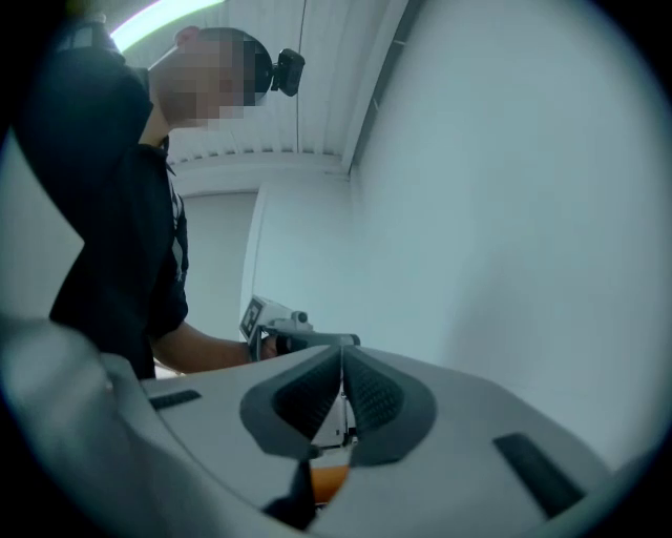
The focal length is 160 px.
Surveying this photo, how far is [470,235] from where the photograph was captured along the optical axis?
398 millimetres

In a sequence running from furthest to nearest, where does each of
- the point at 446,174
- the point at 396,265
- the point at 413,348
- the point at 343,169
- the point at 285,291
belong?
1. the point at 343,169
2. the point at 285,291
3. the point at 396,265
4. the point at 413,348
5. the point at 446,174

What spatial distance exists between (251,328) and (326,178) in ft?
5.776

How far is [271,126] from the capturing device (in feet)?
3.908

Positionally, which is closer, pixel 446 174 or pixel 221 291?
pixel 446 174

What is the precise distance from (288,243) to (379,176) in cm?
92.1

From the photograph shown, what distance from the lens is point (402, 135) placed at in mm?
731

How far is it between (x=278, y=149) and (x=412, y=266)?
5.973 feet

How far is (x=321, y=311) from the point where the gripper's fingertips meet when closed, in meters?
1.180

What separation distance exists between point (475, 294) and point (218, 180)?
2.337m

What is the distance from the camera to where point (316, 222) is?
144.1cm

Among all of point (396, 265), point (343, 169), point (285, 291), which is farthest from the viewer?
point (343, 169)

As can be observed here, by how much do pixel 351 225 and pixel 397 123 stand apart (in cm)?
91.9

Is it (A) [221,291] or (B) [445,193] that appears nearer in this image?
(B) [445,193]

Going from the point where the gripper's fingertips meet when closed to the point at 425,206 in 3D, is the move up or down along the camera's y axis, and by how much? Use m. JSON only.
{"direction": "up", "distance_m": 0.314}

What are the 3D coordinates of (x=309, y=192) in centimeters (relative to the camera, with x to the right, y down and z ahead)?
(-31.1, -76.0, 151.7)

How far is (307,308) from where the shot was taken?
4.027 ft

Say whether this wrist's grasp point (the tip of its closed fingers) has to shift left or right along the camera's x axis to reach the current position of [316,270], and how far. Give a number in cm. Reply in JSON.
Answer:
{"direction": "left", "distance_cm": 18.7}

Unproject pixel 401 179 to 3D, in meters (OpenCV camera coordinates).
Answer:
(0.345, -0.493, 0.789)

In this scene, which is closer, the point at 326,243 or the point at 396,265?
the point at 396,265

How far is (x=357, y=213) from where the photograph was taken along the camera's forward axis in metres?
1.438

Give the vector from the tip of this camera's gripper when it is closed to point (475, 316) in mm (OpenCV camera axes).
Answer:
(399, 90, 262)

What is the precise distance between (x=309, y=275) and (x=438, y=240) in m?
0.997

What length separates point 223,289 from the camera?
1.281 metres

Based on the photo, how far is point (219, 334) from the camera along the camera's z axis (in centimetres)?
117.3

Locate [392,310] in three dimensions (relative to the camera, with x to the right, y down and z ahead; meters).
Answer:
(0.289, 0.238, 0.838)

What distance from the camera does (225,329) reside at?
1195 millimetres
